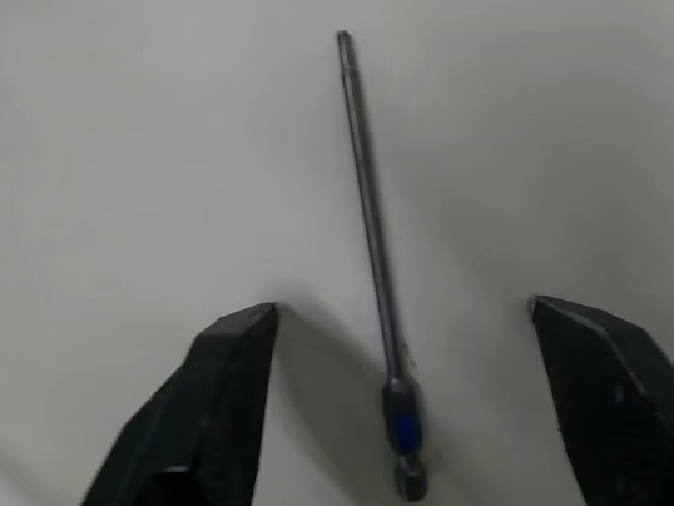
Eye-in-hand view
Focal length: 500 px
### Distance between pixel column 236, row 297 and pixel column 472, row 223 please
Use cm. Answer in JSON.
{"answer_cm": 5.6}

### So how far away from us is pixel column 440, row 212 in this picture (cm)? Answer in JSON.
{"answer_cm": 10.9}

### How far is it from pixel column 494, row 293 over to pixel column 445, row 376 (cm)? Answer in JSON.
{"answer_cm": 2.2}

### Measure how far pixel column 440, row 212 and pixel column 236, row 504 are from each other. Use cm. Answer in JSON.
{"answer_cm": 7.1}

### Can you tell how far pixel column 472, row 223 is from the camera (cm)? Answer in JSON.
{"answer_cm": 10.9}

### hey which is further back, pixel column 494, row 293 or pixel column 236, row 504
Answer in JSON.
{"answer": "pixel column 494, row 293"}

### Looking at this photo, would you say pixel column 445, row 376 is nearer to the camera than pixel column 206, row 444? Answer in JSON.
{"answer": false}

